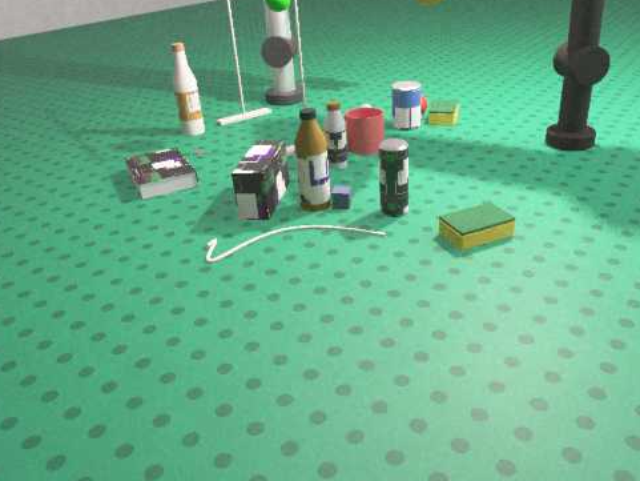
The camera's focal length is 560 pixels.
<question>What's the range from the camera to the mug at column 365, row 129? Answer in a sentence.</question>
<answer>Looking through the camera, the mug at column 365, row 129 is about 4.2 feet away.</answer>
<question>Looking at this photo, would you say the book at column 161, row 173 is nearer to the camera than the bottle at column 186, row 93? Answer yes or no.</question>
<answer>Yes</answer>
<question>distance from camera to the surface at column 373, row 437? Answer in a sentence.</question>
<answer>Looking through the camera, the surface at column 373, row 437 is about 2.0 feet away.</answer>
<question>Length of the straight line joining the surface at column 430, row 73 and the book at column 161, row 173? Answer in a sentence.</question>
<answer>The book at column 161, row 173 lies at a distance from the surface at column 430, row 73 of about 3.6 feet.</answer>
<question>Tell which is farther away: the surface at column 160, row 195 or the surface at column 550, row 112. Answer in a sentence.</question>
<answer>Between the surface at column 160, row 195 and the surface at column 550, row 112, the more distant from the lens is the surface at column 550, row 112.</answer>
